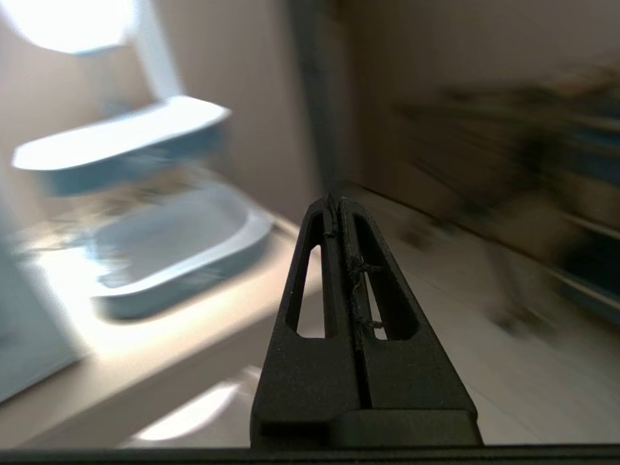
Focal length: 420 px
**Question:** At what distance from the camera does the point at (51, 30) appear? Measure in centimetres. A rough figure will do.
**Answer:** 78 cm

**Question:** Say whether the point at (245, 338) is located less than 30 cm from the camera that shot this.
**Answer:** no

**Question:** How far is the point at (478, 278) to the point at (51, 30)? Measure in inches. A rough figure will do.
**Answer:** 76 in

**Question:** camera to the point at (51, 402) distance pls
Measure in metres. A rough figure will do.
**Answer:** 0.56 m

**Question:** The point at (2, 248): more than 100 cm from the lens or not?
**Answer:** no

